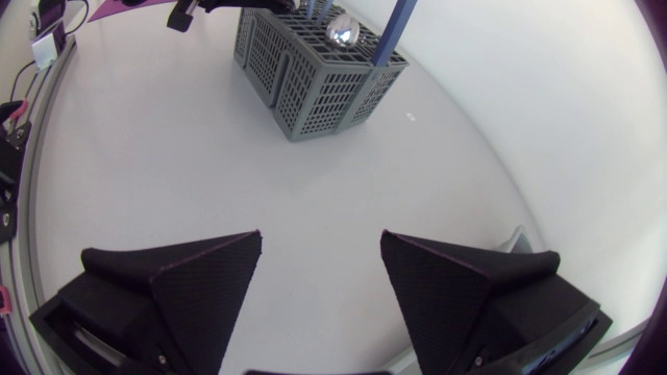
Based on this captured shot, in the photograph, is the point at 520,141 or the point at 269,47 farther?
the point at 520,141

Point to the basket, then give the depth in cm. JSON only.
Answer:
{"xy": [302, 94], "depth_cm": 23.3}

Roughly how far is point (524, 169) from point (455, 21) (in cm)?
45.0

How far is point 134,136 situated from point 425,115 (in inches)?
19.89

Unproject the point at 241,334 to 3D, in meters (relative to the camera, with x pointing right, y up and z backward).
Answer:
(-0.070, -0.136, -0.159)

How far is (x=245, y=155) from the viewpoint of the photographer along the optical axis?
0.836 feet

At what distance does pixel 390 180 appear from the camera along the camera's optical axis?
1.026 ft

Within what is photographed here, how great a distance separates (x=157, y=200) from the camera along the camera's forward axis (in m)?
0.19

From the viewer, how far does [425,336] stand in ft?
0.21

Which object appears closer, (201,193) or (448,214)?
(201,193)

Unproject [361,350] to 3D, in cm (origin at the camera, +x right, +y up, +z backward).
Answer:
(3.6, -17.0, -18.2)

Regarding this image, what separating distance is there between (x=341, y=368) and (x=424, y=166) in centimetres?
31.0

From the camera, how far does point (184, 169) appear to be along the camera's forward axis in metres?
0.22

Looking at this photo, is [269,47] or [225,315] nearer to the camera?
[225,315]

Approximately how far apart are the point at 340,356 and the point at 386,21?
0.88 meters

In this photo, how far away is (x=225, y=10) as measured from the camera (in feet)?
1.43

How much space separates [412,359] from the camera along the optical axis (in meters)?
0.16

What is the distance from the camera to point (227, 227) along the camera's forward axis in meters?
0.21
